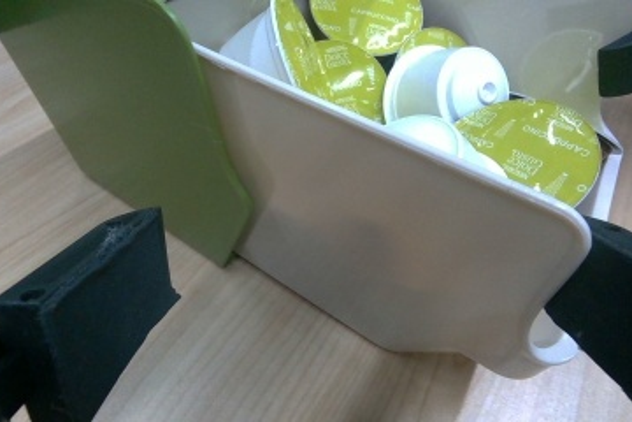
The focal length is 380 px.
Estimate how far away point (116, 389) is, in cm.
15.6
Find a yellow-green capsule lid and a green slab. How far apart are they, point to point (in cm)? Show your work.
Yellow-green capsule lid: pixel (536, 136), depth ≈ 12.6 cm
Green slab: pixel (102, 51), depth ≈ 12.4 cm
Difference in the image plane ≈ 14.6 cm
Depth difference = 12.6 − 12.4 = 0.2 cm
Total distance = √(difference in the image plane² + depth difference²) = √(14.6² + 0.2²) = 14.6 cm
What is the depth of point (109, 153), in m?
0.182
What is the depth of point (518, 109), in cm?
13.3
